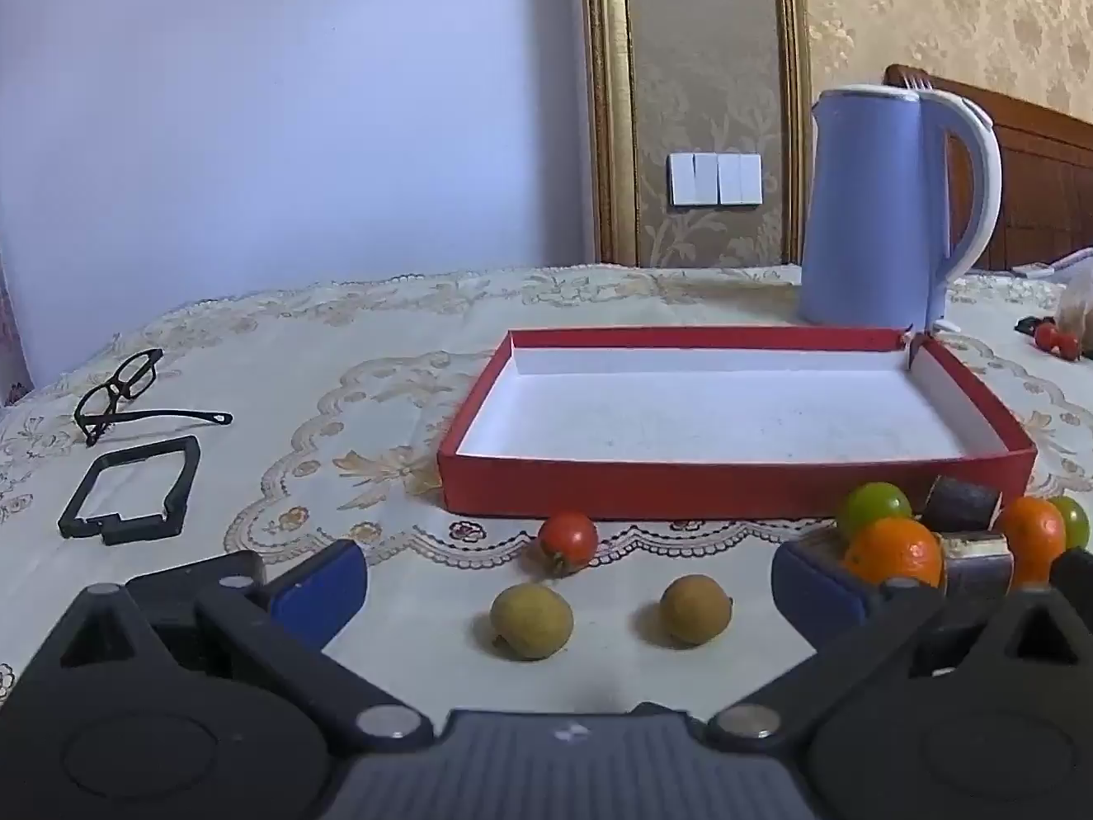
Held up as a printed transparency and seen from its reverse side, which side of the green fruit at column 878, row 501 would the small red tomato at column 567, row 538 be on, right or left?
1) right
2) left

1)

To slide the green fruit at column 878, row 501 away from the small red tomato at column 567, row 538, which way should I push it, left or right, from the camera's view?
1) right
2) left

1)

